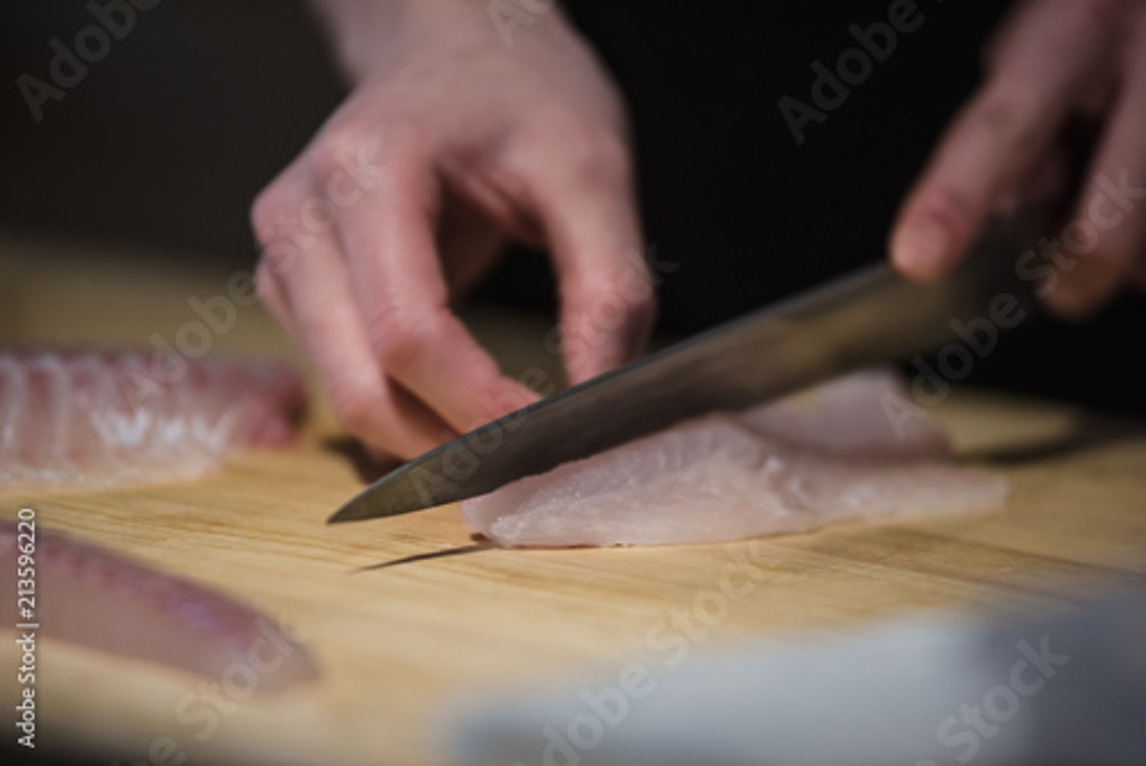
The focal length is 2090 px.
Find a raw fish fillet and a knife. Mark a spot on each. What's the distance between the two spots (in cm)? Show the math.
Raw fish fillet: at (746, 478), depth ≈ 54.0 cm
Knife: at (713, 374), depth ≈ 57.0 cm
Offset across the image ≈ 2.8 cm
Depth offset = 57.0 - 54.0 = 3.0 cm
Total distance = √(offset across the image² + depth offset²) = √(2.8² + 3.0²) = 4.1 cm
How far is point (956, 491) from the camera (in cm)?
57.7
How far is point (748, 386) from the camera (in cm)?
58.7
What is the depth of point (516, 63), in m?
0.61
